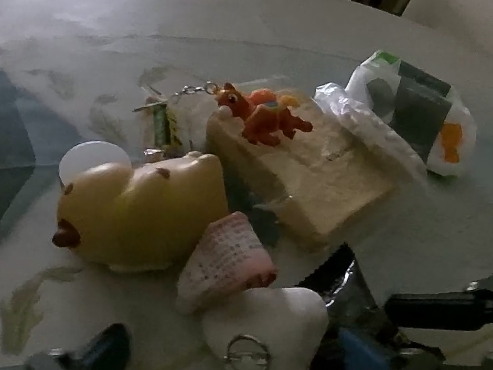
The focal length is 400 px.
the yellow plush seen at (125, 219) width across ... 4.3 cm
the yellow plush seen at (125, 219) observed depth ... 15.1 cm
physical length of the yellow plush seen at (125, 219) ... 7.3 cm
the white tooth plush seen at (288, 320) camera distance ... 14.6 cm
